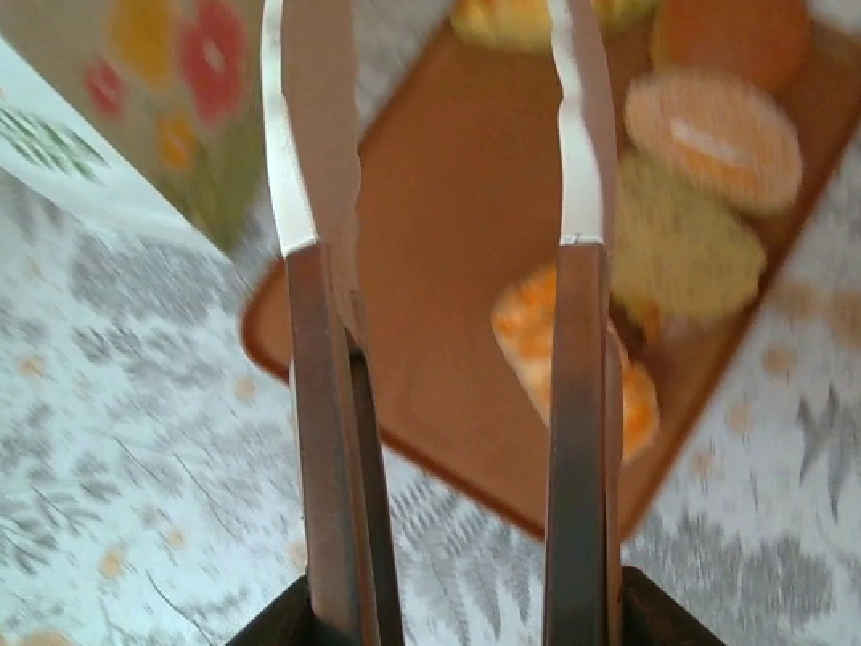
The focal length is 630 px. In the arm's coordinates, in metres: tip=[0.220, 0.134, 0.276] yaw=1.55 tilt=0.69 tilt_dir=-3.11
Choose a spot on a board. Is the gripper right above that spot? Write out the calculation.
Board: at (437, 209)
Going straight down, the gripper lands at: (489, 549)
Error right in the picture ≈ -0.026 m
Error up in the picture ≈ 0.210 m
Picture right, in the arm's axes = (cos(yaw), sin(yaw)) = (cos(1.55), sin(1.55)) = (0.021, 1.000)
Picture up, in the arm's axes = (-sin(yaw), cos(yaw)) = (-1.000, 0.021)
Move = error right · picture right + error up · picture up = -0.026 · (0.021, 1.000) + 0.210 · (-1.000, 0.021) = (-0.211, -0.022) m
Goal = tip + move = (0.220, 0.134) + (-0.211, -0.022) = (0.009, 0.112) m
Length of the move = √((-0.211)² + (-0.022)²) = 0.212 m
Lined up (within 0.02 m)? 0.212 ≥ 0.02, so no
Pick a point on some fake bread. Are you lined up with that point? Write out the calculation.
Fake bread: at (685, 241)
Going straight down, the gripper lands at: (489, 549)
Error right in the picture ≈ 0.118 m
Error up in the picture ≈ 0.172 m
Picture right, in the arm's axes = (cos(yaw), sin(yaw)) = (cos(1.55), sin(1.55)) = (0.021, 1.000)
Picture up, in the arm's axes = (-sin(yaw), cos(yaw)) = (-1.000, 0.021)
Move = error right · picture right + error up · picture up = 0.118 · (0.021, 1.000) + 0.172 · (-1.000, 0.021) = (-0.170, 0.122) m
Goal = tip + move = (0.220, 0.134) + (-0.170, 0.122) = (0.050, 0.256) m
Length of the move = √((-0.170)² + 0.122²) = 0.209 m
Lined up (within 0.02 m)? 0.209 ≥ 0.02, so no
